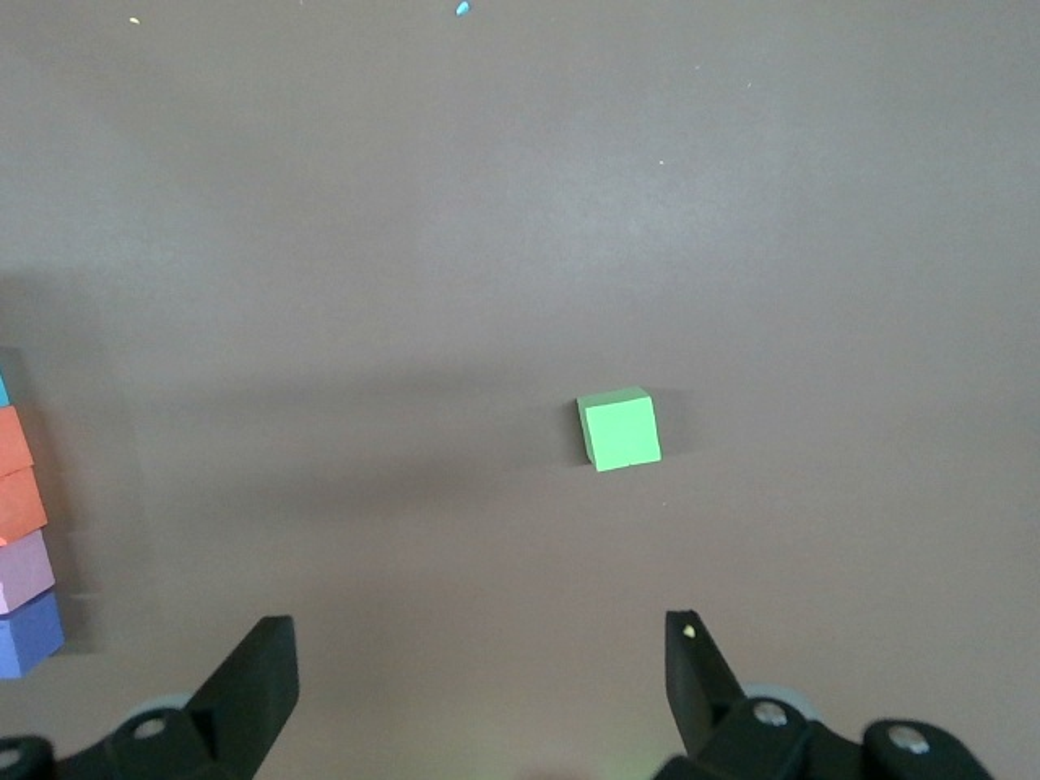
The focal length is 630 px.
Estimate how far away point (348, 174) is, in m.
0.573
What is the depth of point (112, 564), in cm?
64.1
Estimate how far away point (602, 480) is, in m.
0.623
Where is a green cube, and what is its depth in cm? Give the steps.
Position in the image: (618, 429)
Endpoints: (613, 392), (627, 467)
Size in the image = √((627 - 613)² + (467 - 392)²) = 76 px
Real size ≈ 6.9 cm
Depth = focal length × real size / size in the image = 630 × 6.9 / 76 = 57.2 cm
